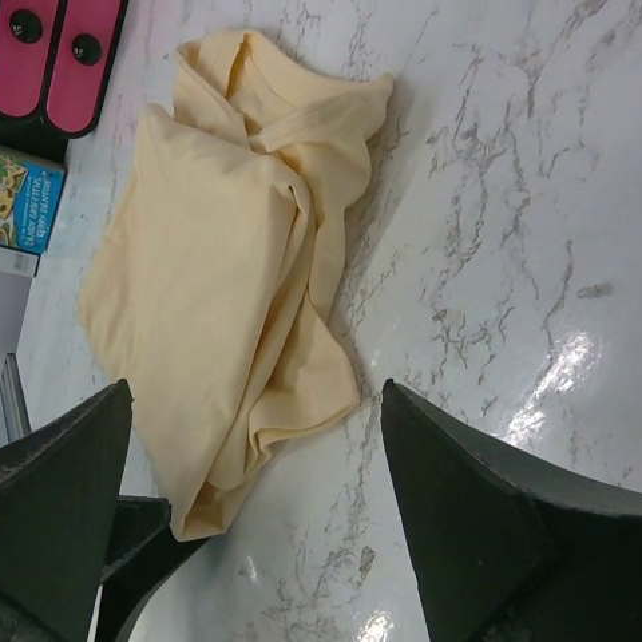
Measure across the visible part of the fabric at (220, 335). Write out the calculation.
Real span ≈ 30.8 cm
Endpoints: (199, 537), (253, 32)
Apparent span = sqrt((253 - 199)^2 + (537 - 32)^2) = 508 px
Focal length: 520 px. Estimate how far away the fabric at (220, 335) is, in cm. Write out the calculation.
Depth = focal length * real span / apparent span = 520 * 30.8 / 508 = 31.5 cm
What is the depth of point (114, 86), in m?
0.570
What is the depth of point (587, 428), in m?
0.163
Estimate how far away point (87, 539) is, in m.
0.110
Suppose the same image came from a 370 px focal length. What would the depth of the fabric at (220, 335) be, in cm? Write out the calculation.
Depth = focal length * real span / apparent span = 370 * 30.8 / 508 = 22.4 cm
